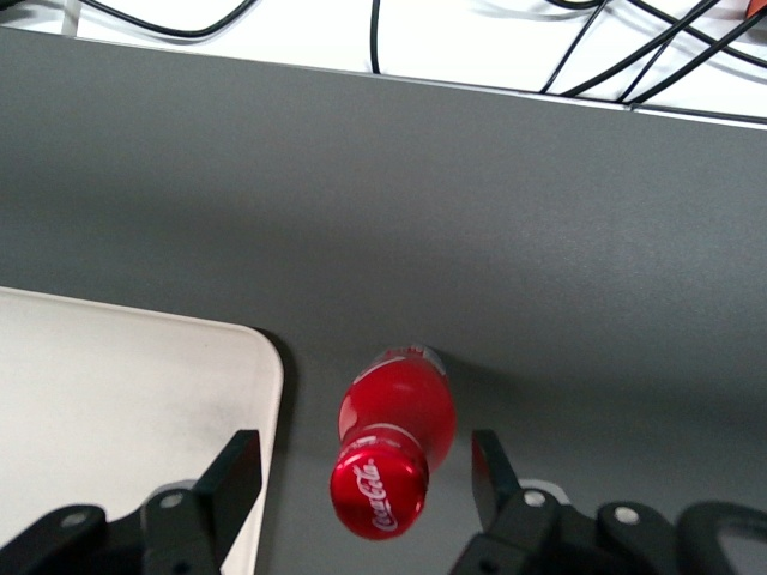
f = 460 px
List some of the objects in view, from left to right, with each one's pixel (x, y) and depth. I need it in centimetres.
1. white plastic tray: [107, 406], 32.1 cm
2. red Coca-Cola bottle: [397, 421], 15.7 cm

